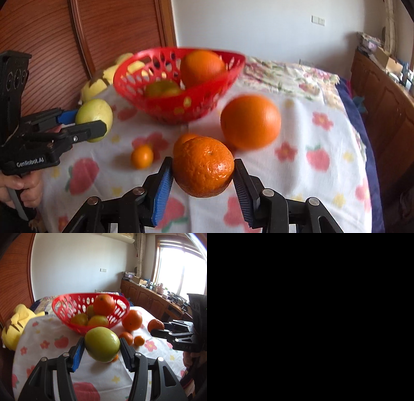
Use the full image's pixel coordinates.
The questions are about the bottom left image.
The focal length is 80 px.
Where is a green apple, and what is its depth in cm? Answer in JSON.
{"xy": [101, 344], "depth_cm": 9.3}
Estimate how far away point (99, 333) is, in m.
0.102
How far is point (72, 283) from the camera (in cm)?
176.8
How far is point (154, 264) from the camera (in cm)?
128.2
